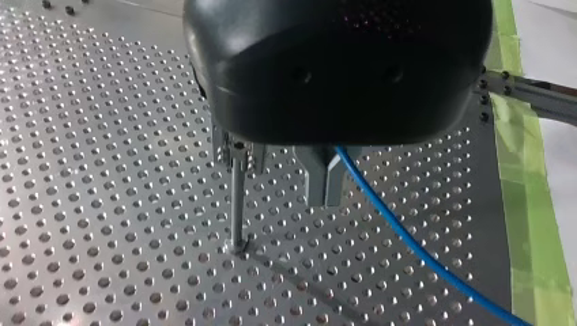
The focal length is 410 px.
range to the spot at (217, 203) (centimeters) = 35.8
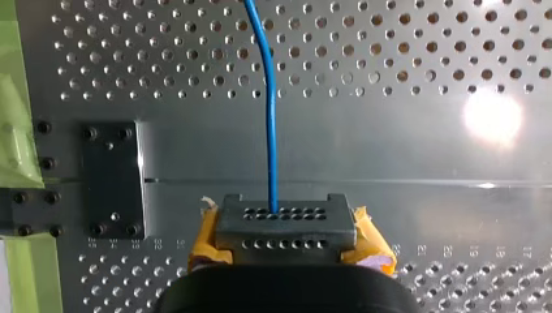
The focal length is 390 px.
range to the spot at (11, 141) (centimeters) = 33.2
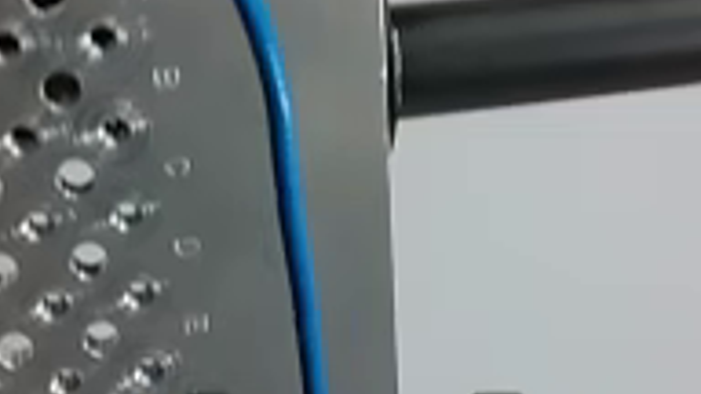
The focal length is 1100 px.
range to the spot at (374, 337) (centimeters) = 27.2
